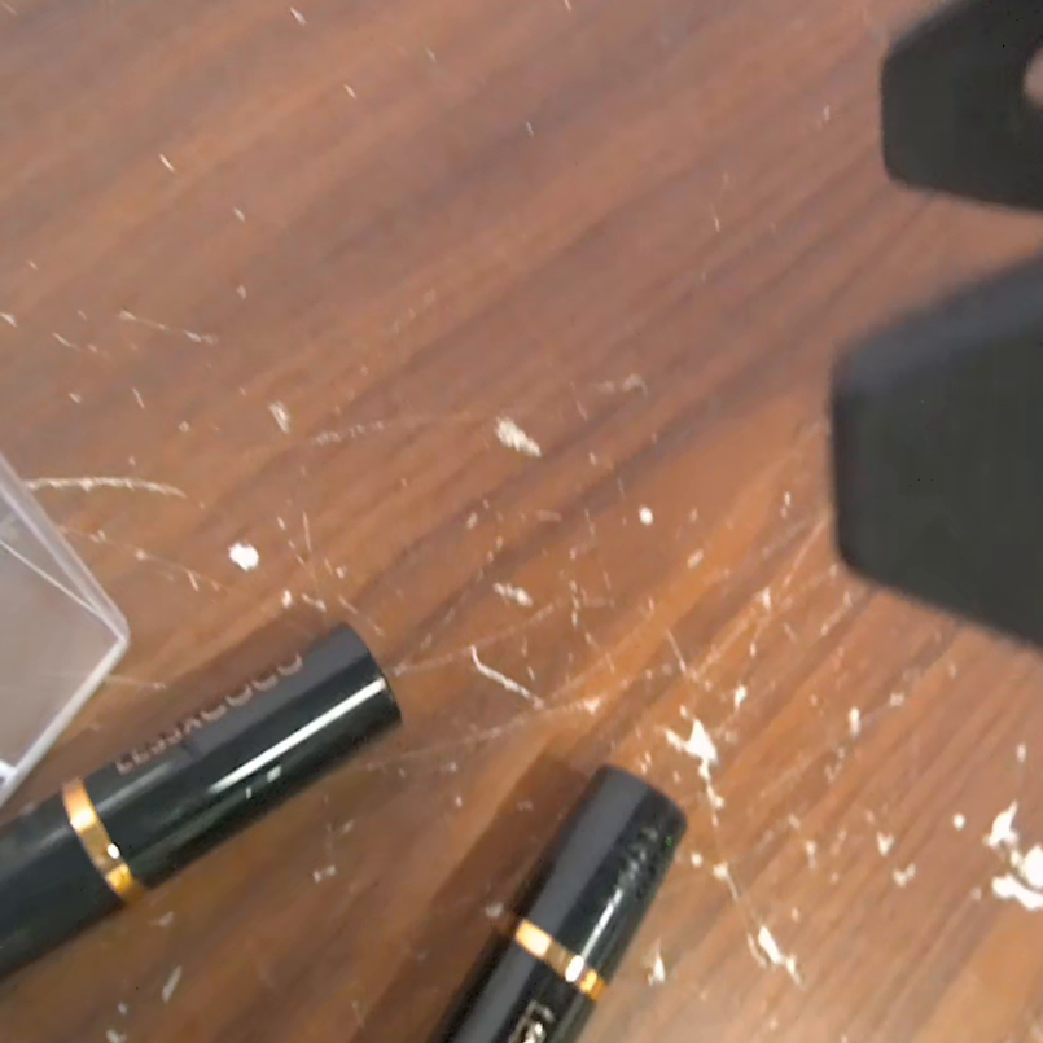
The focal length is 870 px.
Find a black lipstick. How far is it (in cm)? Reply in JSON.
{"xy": [145, 815], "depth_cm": 13.2}
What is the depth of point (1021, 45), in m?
0.10
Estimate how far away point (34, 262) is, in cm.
17.3
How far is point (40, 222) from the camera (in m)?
0.18
